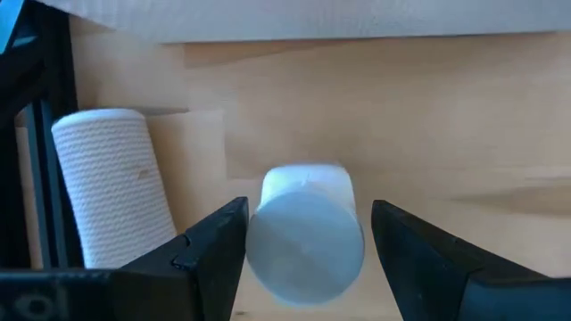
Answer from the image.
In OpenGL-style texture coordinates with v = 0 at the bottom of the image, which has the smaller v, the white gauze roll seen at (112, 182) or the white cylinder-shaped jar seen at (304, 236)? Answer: the white cylinder-shaped jar
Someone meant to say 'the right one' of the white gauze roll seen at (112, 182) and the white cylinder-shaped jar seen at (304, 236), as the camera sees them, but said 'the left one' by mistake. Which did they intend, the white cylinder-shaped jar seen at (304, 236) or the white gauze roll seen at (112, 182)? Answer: the white cylinder-shaped jar
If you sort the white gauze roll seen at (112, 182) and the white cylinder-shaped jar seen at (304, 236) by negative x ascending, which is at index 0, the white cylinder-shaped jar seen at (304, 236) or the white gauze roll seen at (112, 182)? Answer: the white cylinder-shaped jar
